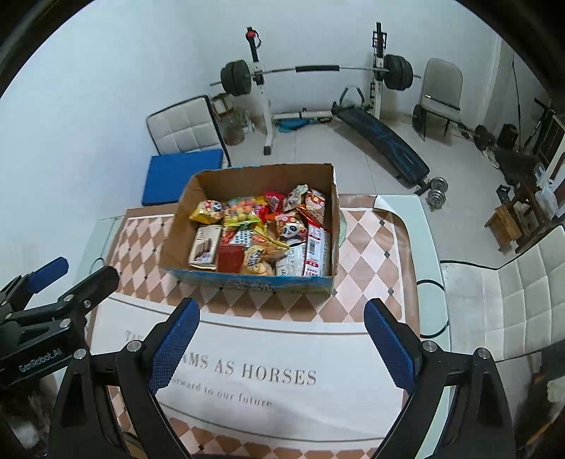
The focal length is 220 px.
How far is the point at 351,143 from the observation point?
168.8 cm

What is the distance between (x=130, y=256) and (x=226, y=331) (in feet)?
1.274

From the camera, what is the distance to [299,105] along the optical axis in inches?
70.31

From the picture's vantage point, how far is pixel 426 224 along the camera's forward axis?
1.456 ft

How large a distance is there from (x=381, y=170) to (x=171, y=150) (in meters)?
1.449

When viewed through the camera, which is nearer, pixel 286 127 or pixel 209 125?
pixel 209 125

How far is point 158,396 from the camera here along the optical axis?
0.330m

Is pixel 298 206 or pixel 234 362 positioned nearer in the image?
pixel 234 362

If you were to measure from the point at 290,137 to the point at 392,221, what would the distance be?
1653 millimetres

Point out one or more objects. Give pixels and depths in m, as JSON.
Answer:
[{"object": "red-and-white pack", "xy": [317, 247], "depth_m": 0.421}]

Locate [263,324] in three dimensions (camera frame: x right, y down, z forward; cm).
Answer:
(-3.6, 16.3, 39.6)

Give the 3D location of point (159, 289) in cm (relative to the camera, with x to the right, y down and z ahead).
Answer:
(-30.3, 12.3, 46.7)

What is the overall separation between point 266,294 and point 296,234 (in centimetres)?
13.5

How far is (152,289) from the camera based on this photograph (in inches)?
18.48

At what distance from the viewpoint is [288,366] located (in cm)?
34.9

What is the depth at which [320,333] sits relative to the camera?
1.217ft

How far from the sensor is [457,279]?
60.0 centimetres

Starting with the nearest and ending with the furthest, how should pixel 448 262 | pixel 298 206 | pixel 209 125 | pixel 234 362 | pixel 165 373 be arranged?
1. pixel 165 373
2. pixel 234 362
3. pixel 298 206
4. pixel 448 262
5. pixel 209 125
